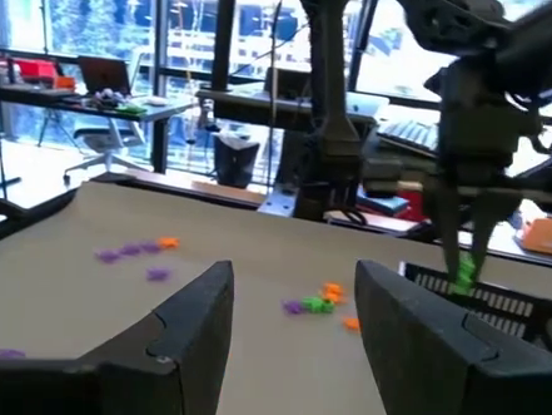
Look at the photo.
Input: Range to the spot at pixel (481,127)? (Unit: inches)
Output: ~14 in
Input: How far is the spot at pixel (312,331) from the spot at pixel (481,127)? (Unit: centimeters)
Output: ~24 cm
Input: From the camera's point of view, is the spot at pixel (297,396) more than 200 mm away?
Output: Yes
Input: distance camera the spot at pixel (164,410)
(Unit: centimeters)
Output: ~5 cm
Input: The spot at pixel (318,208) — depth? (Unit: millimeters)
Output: ~607 mm
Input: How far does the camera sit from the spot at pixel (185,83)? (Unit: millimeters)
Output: ~3379 mm
